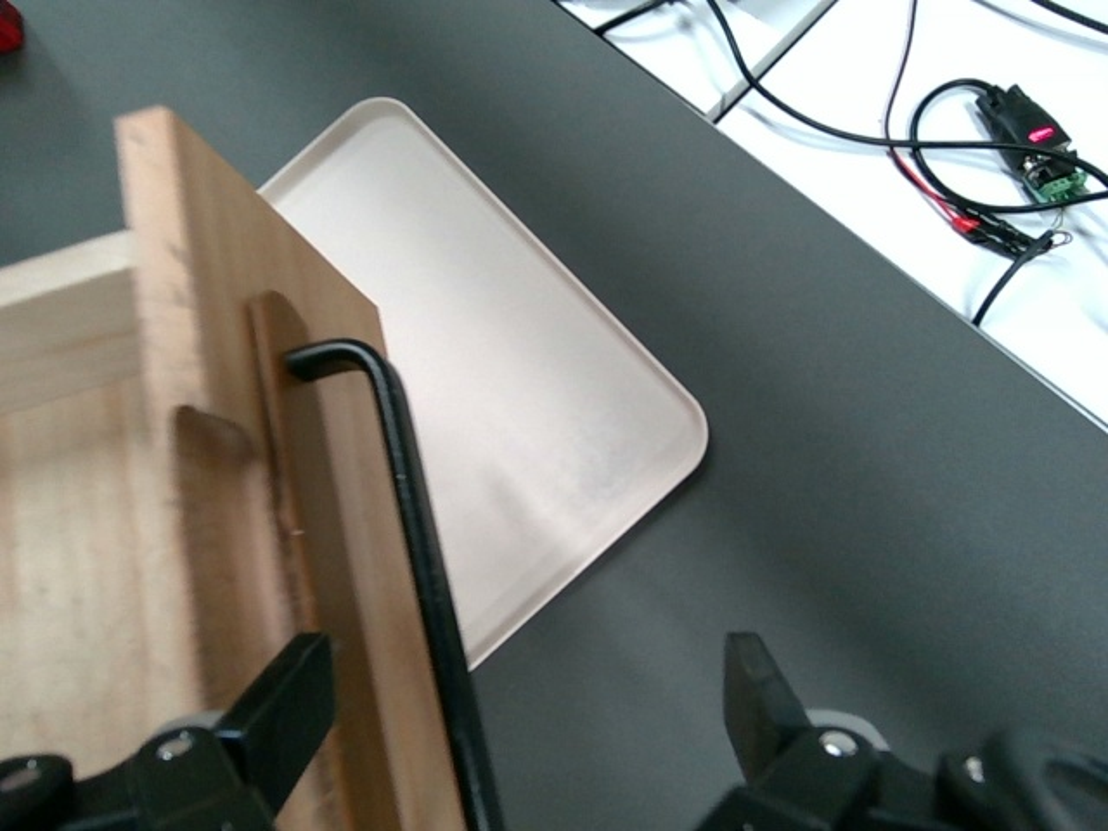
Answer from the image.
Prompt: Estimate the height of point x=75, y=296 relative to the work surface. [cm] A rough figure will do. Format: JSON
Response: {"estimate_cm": 25}

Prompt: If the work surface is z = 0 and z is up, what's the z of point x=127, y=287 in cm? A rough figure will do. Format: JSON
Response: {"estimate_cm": 25}

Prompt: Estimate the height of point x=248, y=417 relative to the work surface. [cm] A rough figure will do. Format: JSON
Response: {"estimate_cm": 28}

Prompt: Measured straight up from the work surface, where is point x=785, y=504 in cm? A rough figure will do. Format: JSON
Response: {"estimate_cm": 0}

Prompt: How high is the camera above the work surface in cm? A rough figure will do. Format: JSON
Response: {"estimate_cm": 44}

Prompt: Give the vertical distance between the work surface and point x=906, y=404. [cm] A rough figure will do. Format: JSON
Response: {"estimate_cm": 0}

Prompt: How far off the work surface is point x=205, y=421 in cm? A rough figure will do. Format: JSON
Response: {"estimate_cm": 29}

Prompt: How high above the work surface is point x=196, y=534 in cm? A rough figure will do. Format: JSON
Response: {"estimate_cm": 30}

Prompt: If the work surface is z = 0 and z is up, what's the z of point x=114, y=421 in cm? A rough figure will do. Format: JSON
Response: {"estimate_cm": 20}

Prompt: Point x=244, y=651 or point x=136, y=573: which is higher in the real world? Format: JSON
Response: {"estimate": "point x=244, y=651"}

